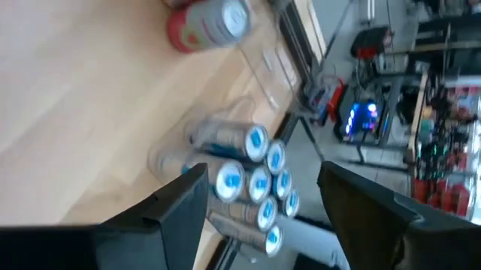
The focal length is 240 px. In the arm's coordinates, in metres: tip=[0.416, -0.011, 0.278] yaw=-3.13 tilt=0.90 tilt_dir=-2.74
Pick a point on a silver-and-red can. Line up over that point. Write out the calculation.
Silver-and-red can: at (209, 25)
Going straight down, the gripper lands at: (72, 139)
Error right in the image ≈ 0.126 m
Error up in the image ≈ 0.145 m
Image right, in the arm's axes = (cos(yaw), sin(yaw)) = (cos(-3.13), sin(-3.13)) = (-1.000, -0.012)
Image up, in the arm's axes = (-sin(yaw), cos(yaw)) = (0.012, -1.000)
Move = error right × image right + error up × image up = 0.126 × (-1.000, -0.012) + 0.145 × (0.012, -1.000) = (-0.124, -0.147) m
Goal = tip + move = (0.416, -0.011) + (-0.124, -0.147) = (0.292, -0.158) m
Distance to move = √((-0.124)² + (-0.147)²) = 0.192 m
Lined up already (within 0.02 m)? 0.192 ≥ 0.02, so no
